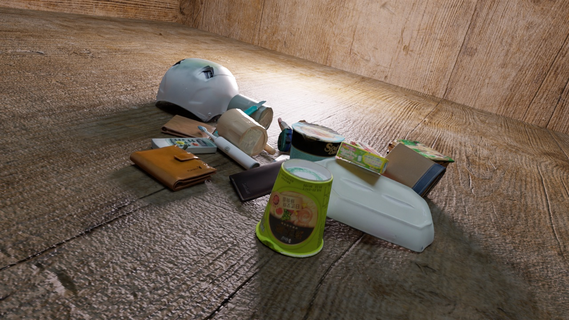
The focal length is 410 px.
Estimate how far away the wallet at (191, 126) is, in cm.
100.2
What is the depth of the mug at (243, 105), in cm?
111.0
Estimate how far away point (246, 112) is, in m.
1.038
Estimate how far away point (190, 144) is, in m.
0.881
